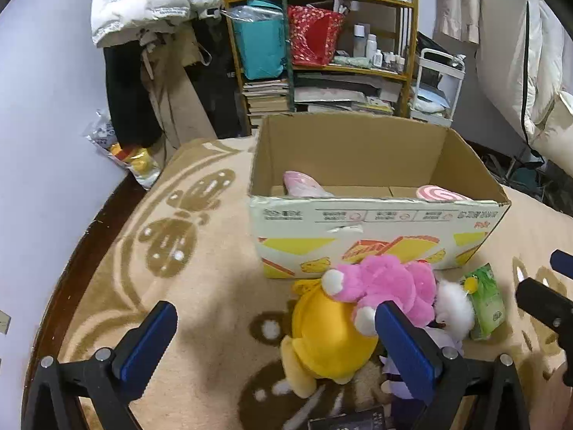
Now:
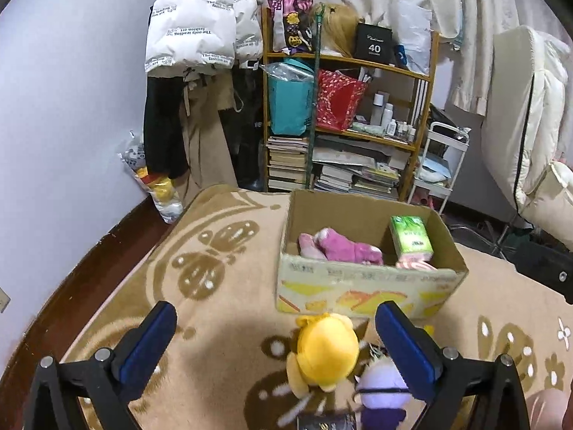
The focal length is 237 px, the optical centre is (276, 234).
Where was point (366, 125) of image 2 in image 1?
[349, 58]
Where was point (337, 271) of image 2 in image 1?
[338, 212]
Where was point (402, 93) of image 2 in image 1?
[384, 24]
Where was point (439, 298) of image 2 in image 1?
[476, 240]
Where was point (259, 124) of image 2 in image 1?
[232, 74]
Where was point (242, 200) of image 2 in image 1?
[215, 149]
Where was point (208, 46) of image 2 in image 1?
[157, 1]
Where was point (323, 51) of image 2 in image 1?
out of view
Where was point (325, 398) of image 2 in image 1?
[342, 390]
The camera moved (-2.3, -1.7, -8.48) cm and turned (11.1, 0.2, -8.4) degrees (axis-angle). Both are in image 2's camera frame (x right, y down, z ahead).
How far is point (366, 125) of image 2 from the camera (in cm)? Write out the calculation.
In image 1: (349, 58)
Lens distortion: too large to triangulate
Depth by eye ~ 90.2 cm
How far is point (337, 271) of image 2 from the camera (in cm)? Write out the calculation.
In image 1: (338, 212)
Lens distortion: small
Without the rotation = (338, 212) rotated by (-11.1, -0.2, 8.4) degrees = (337, 267)
Parallax in y = 267 - 271 = -4 px, too small to triangulate
Depth by eye ~ 24.0 cm
